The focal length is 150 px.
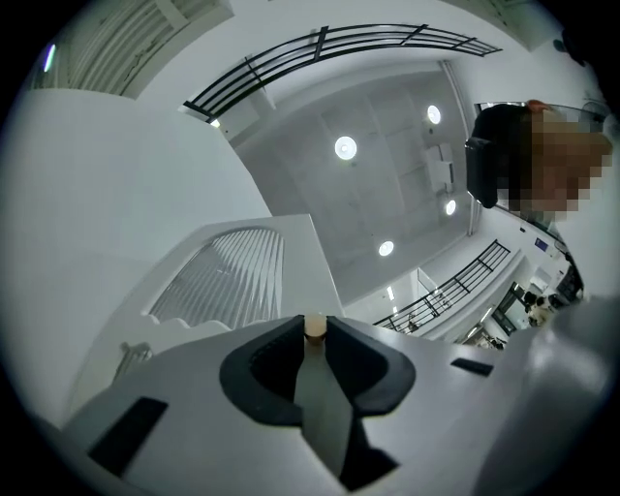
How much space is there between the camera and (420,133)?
11.351ft

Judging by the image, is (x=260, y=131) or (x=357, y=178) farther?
(x=357, y=178)

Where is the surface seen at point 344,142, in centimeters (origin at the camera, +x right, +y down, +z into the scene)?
(72.2, -231.3, 283.8)

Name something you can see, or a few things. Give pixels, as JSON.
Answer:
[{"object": "small pale knob", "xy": [315, 327]}]

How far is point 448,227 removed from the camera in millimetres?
5014

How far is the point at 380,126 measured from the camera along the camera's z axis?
11.212ft

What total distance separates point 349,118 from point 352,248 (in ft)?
14.018

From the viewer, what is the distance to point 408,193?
14.709 ft

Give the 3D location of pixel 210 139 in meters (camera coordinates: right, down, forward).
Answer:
(-1.044, -1.101, 1.137)

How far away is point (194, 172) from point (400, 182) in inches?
214.63

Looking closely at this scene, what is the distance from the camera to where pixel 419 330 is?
11.411 feet

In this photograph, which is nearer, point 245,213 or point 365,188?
point 245,213

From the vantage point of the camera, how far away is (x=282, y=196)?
4359mm

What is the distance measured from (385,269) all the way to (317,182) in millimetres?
4294

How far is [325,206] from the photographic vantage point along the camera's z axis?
181.91 inches

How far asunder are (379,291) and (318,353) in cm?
628.5

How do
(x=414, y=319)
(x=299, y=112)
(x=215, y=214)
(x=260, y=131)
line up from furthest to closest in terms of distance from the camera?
1. (x=414, y=319)
2. (x=299, y=112)
3. (x=260, y=131)
4. (x=215, y=214)

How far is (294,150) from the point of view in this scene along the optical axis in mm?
3689
